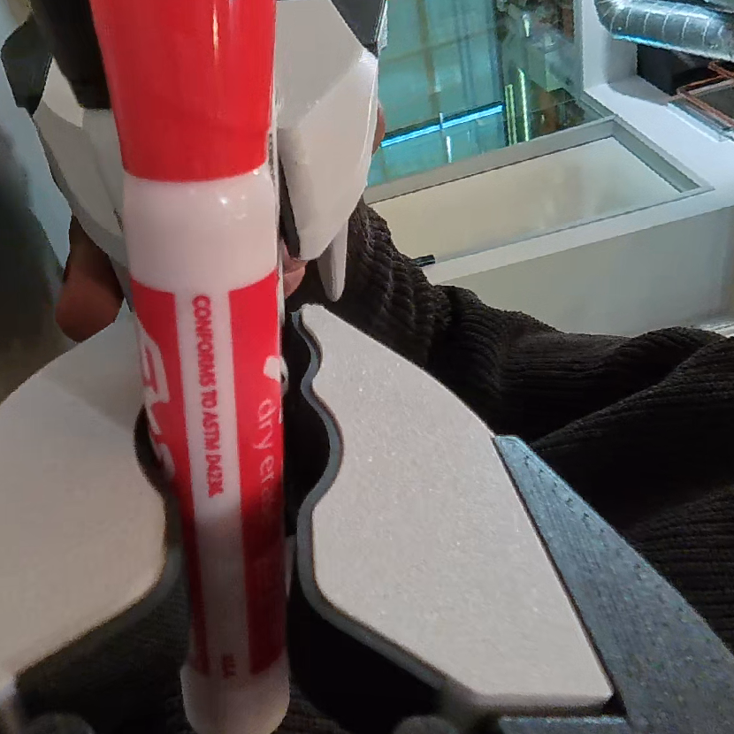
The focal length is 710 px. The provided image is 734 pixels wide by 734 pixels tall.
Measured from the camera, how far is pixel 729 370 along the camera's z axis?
0.385m

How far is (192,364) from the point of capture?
76 millimetres

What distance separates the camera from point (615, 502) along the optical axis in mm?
356

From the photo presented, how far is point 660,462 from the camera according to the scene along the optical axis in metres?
0.362

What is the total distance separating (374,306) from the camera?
0.375 metres

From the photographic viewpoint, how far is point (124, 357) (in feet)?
0.342

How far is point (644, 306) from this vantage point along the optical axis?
11.762ft

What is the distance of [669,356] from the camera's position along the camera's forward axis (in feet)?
1.327

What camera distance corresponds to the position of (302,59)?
14.5 cm
